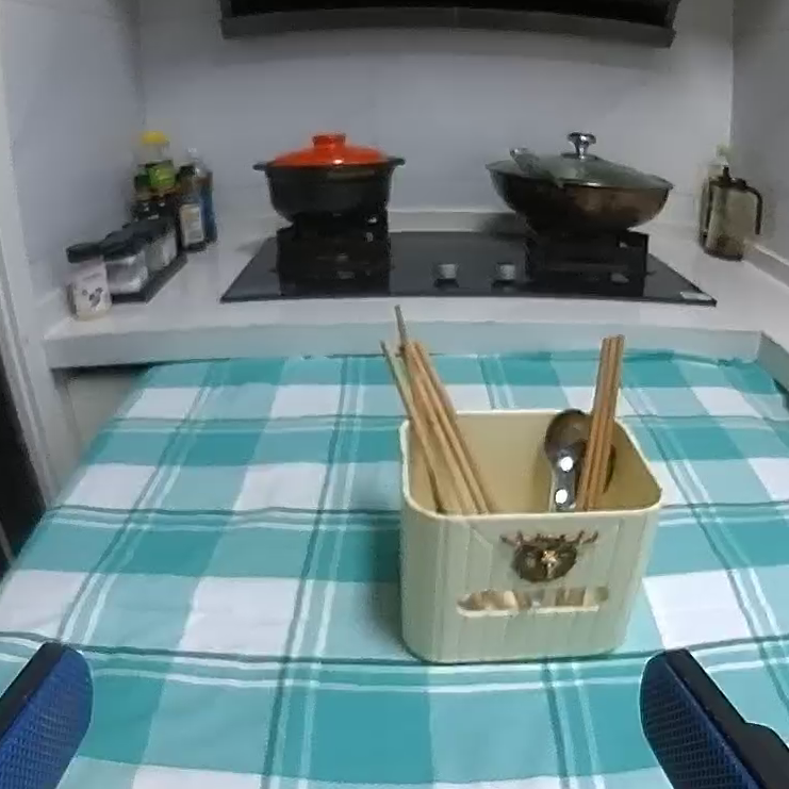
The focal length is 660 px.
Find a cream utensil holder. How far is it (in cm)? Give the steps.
Position in the image: (529, 579)
Edges: (401, 538), (652, 533)
Size in pixels = √((652 − 401)² + (538 − 533)²) = 251 px
Real size ≈ 15.0 cm
Distance from the camera = focal length × real size ÷ size in pixels = 660 × 15.0 ÷ 251 = 39.4 cm
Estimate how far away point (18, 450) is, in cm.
86.5
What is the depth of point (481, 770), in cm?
34.9
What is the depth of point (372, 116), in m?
1.193
